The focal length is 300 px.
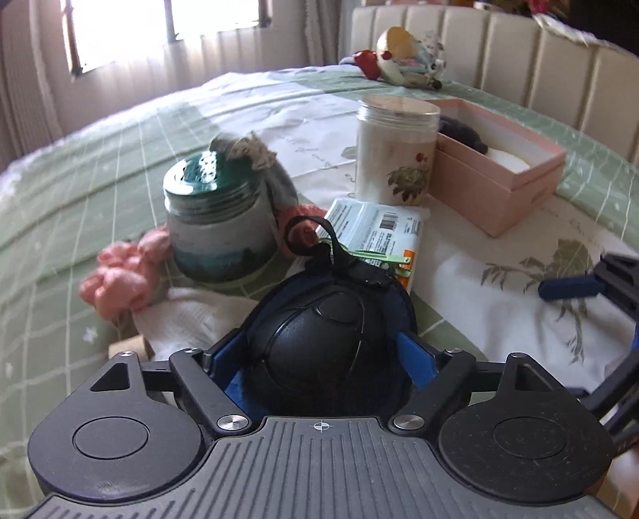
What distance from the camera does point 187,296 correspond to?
18.3 centimetres

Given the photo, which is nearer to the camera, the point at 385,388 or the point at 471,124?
the point at 385,388

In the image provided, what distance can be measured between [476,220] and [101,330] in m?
0.34

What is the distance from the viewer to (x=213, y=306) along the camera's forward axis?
17.4 centimetres

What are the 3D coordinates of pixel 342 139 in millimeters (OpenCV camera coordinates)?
(32, -185, 419)

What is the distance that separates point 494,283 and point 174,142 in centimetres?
52.0

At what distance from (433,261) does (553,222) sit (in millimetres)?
189

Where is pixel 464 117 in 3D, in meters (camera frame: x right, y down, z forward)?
(0.234, -0.237, 0.404)

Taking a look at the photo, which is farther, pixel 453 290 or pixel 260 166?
pixel 453 290

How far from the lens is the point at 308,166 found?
0.35 metres

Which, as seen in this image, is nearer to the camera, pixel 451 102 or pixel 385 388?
pixel 385 388

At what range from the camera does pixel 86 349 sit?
0.16 meters

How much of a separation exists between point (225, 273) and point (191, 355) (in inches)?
4.24

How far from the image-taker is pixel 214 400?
0.221 ft

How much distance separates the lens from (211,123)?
515 millimetres

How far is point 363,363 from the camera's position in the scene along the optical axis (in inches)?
4.50

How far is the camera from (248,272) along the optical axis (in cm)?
20.3

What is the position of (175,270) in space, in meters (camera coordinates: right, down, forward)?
(-0.110, 0.005, 0.207)

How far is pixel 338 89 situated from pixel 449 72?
0.51 meters

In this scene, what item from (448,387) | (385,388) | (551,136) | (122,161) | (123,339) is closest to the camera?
(448,387)

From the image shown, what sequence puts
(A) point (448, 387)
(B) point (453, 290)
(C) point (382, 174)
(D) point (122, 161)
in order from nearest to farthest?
(A) point (448, 387), (B) point (453, 290), (C) point (382, 174), (D) point (122, 161)

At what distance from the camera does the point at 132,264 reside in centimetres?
18.3

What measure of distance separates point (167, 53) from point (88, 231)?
1899mm
